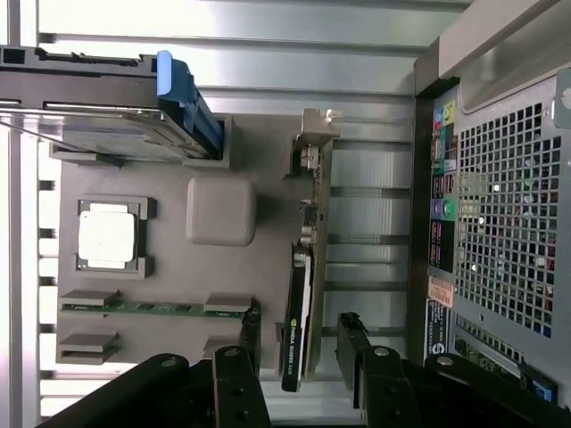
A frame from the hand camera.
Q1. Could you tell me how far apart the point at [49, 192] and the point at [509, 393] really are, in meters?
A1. About 0.329 m.

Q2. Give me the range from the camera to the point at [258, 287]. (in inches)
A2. About 11.4 in.

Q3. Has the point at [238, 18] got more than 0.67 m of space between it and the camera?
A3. No.

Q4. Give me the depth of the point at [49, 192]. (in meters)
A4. About 0.288 m.

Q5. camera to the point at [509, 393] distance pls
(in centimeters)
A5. About 8.3 cm.

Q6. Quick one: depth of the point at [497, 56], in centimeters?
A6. About 21.6 cm.

